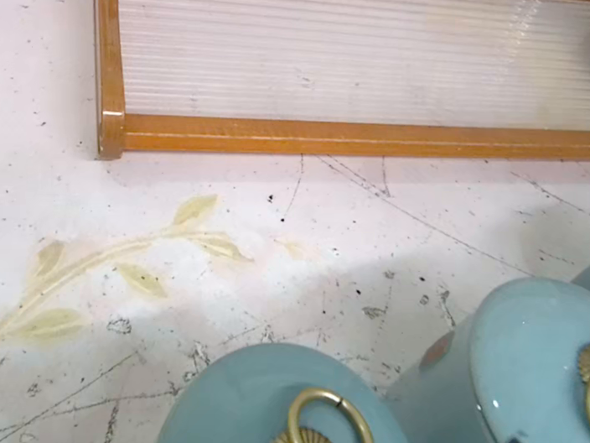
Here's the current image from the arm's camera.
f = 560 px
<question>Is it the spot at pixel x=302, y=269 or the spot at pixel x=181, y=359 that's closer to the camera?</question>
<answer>the spot at pixel x=181, y=359</answer>
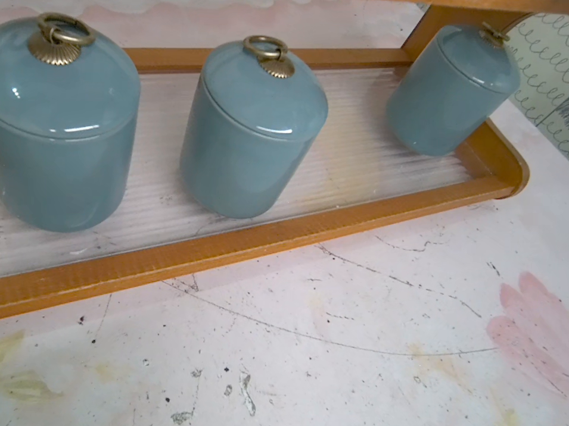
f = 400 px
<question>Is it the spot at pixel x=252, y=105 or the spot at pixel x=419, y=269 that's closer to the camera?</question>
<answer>the spot at pixel x=252, y=105</answer>
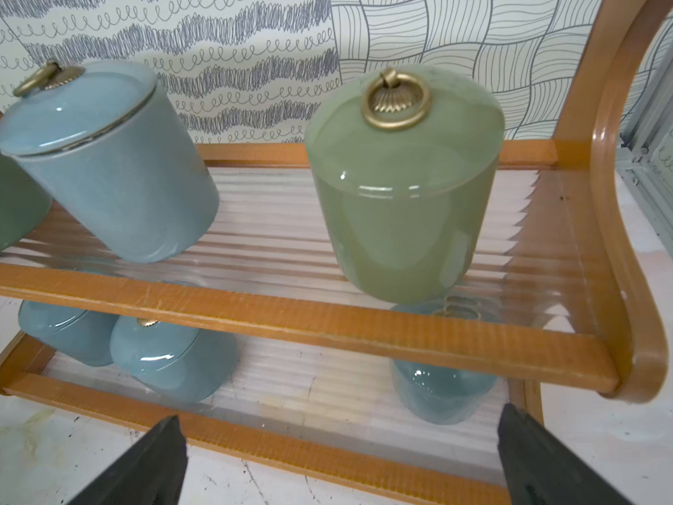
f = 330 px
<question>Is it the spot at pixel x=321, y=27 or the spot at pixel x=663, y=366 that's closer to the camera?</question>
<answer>the spot at pixel x=663, y=366</answer>
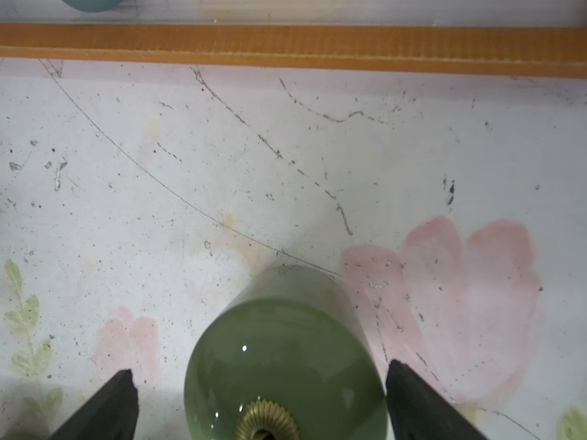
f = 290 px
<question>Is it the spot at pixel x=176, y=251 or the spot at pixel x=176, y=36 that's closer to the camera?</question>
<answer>the spot at pixel x=176, y=36</answer>
